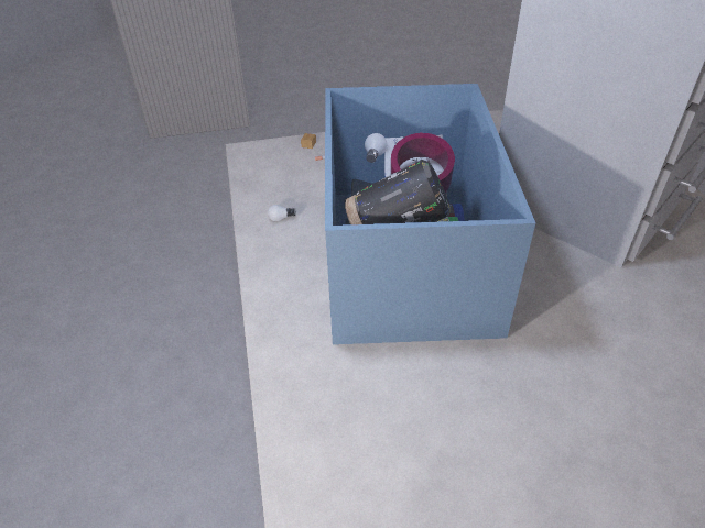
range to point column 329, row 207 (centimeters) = 75.8
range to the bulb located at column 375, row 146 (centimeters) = 95.6
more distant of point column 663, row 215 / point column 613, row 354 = point column 663, row 215
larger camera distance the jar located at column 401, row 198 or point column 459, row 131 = point column 459, row 131
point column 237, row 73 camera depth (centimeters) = 237.3
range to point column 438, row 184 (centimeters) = 78.6
